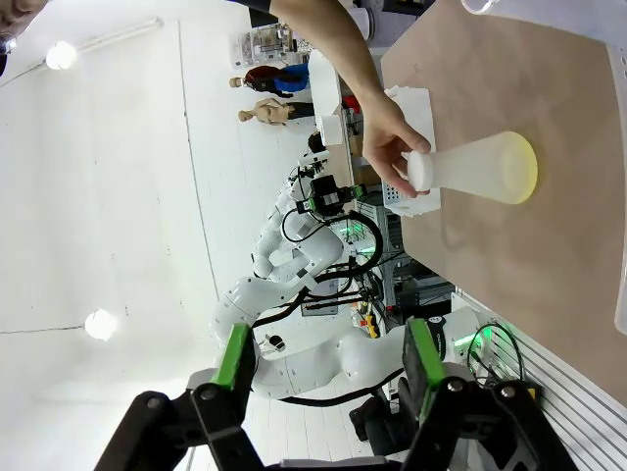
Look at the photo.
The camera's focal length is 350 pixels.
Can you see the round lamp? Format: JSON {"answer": true}
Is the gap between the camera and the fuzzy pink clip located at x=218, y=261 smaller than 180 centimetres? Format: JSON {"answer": null}
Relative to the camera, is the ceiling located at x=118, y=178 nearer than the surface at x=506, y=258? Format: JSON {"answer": false}
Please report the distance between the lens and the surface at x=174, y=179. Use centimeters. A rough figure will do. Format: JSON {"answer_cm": 412}
